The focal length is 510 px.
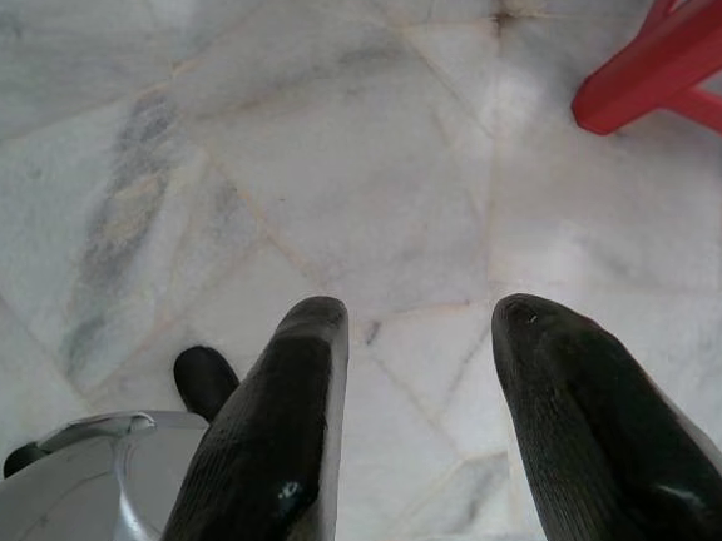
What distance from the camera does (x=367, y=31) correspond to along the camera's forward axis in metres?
0.68

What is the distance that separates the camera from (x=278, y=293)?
2.108 ft

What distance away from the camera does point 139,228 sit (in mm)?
637

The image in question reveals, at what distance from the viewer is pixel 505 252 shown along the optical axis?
668mm

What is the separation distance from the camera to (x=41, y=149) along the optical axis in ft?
2.09

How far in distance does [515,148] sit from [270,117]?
326 millimetres

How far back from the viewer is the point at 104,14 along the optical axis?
0.65 m

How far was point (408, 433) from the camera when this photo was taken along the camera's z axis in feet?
2.11

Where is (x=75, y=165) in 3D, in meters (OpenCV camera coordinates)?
(-0.363, -0.133, 0.637)

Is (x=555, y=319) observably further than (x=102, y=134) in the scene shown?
No

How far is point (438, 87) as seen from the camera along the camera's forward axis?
26.67 inches

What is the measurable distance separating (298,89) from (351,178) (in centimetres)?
13.6

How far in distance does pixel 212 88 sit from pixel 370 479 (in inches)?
21.19

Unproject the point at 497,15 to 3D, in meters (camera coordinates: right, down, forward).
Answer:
(0.184, -0.344, 0.691)

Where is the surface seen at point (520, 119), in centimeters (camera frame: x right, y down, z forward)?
(21.3, -20.1, 68.3)

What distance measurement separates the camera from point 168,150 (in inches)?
25.39

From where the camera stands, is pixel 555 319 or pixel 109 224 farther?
pixel 109 224

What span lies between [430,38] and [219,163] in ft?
1.07

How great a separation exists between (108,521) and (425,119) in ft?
1.89

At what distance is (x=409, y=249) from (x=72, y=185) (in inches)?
17.23

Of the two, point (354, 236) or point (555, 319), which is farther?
point (354, 236)
